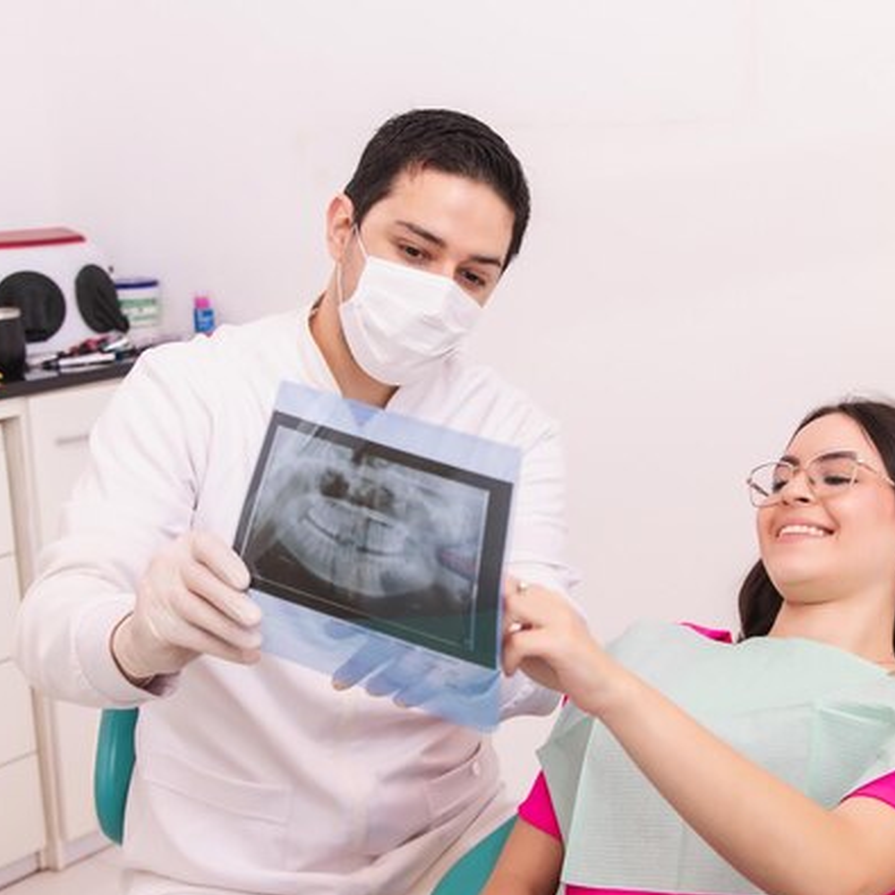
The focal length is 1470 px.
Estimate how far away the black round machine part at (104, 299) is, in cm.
300.4
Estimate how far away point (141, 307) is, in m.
3.111
